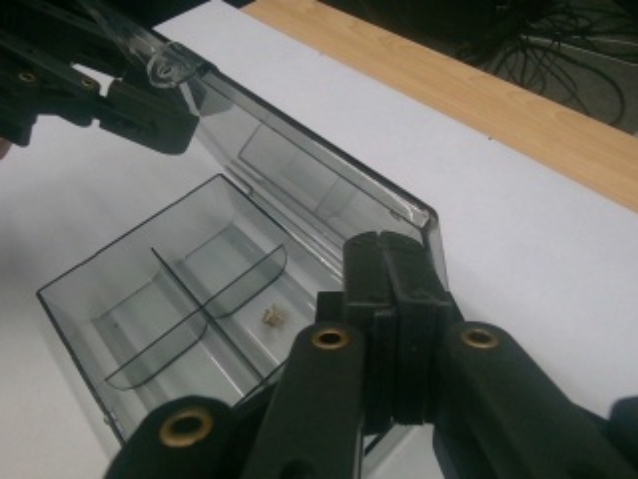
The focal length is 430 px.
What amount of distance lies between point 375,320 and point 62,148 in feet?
1.327

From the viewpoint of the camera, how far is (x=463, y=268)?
26.7 cm

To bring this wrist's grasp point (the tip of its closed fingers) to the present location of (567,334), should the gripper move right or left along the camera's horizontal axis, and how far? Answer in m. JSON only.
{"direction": "right", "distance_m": 0.125}

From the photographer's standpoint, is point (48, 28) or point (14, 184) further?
point (14, 184)

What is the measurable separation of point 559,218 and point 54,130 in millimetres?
431

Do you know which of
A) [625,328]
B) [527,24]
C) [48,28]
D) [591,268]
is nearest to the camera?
[48,28]

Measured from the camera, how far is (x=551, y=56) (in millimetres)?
1537

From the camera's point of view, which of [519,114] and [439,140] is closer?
[439,140]

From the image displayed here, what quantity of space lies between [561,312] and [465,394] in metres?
0.217

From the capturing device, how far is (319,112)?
0.379 m

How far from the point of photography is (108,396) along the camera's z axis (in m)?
0.214

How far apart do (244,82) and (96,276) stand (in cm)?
24.7

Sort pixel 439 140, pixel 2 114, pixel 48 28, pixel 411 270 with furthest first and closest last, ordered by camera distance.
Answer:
pixel 439 140, pixel 48 28, pixel 2 114, pixel 411 270

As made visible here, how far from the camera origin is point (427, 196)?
1.004 ft

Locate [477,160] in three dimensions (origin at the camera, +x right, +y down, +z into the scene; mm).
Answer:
(119, -59, 321)

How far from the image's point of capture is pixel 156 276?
0.287 meters

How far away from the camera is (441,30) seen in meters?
1.459

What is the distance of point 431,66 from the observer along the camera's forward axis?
0.434m

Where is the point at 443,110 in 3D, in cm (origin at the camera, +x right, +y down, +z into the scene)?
(11.4, -11.7, 39.1)

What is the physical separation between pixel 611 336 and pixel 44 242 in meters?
0.375

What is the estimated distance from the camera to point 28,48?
0.575 feet

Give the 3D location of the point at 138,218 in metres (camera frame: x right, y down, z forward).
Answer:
(-0.134, -0.016, 0.326)

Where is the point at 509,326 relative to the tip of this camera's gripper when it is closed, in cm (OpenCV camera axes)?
(9.5, 4.3, 12.9)

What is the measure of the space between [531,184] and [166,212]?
0.246 metres

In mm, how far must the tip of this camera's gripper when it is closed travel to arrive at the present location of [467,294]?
165

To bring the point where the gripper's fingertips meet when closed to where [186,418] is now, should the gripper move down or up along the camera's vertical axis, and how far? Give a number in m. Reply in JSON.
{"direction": "down", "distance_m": 0.017}
